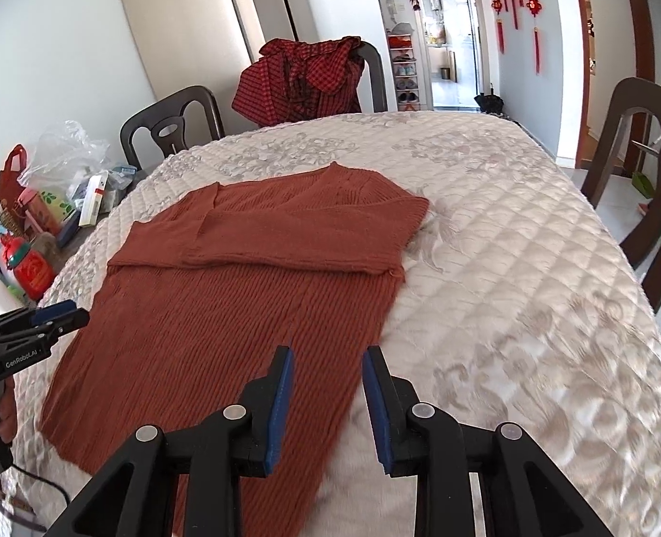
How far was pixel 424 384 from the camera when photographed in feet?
0.512

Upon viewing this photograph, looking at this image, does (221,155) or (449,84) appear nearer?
(221,155)

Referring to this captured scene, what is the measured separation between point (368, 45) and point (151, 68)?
0.979m

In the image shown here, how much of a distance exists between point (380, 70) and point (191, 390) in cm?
87.8

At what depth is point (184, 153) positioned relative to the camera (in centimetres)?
66.0

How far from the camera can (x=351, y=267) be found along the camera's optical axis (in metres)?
0.219

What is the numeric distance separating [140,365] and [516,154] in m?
0.498

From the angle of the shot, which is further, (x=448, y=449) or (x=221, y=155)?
(x=221, y=155)

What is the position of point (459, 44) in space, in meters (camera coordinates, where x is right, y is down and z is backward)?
(1.676, -2.922, -2.743)

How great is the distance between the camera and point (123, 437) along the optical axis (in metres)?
0.146

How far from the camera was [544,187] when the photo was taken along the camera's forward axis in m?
0.269

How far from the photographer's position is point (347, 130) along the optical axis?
49.5 cm

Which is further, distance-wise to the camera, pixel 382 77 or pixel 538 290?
pixel 382 77

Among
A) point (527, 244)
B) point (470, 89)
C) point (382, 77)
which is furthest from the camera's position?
point (470, 89)

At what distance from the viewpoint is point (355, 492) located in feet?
0.389

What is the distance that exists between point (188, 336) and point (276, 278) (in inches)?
3.32

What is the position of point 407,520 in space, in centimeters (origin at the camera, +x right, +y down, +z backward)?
(3.9, 12.3, -10.2)

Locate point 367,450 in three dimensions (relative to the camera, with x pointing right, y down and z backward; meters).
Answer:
(0.020, 0.096, -0.135)

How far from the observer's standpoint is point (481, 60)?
2.387 meters

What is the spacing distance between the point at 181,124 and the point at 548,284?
101.9 cm

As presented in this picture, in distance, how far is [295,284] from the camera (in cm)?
22.3

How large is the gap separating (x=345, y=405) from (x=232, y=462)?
10.0 centimetres

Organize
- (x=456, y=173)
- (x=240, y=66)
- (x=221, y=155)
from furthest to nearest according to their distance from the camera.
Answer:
(x=240, y=66) → (x=221, y=155) → (x=456, y=173)
